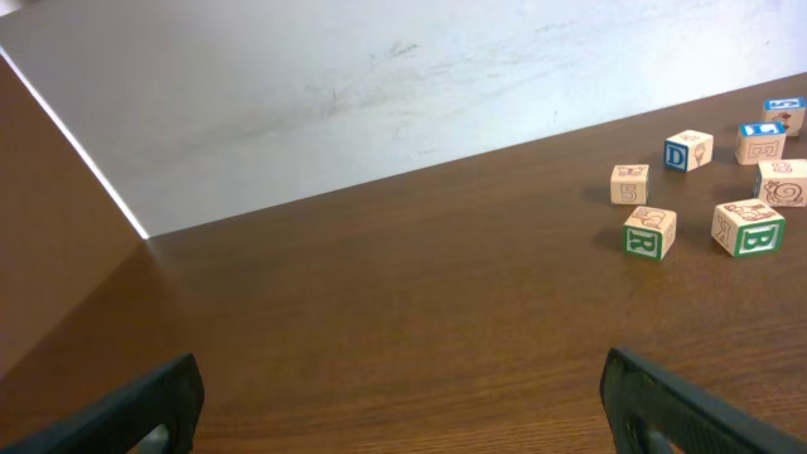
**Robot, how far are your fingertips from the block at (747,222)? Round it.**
I'd put it at 13 in.

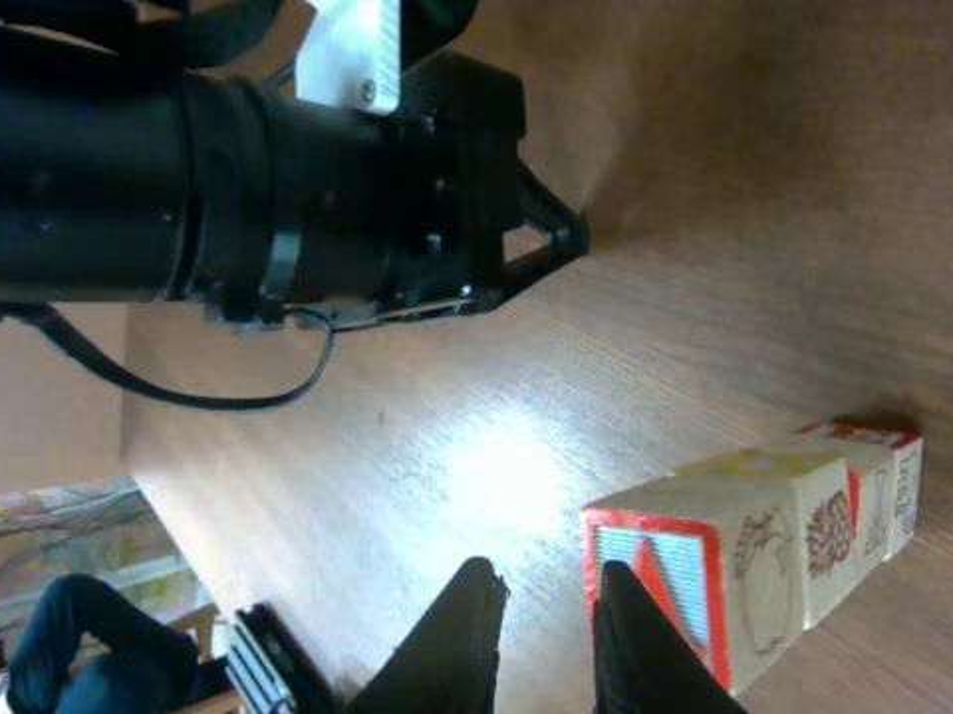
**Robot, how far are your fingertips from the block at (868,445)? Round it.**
I'd put it at 5 in.

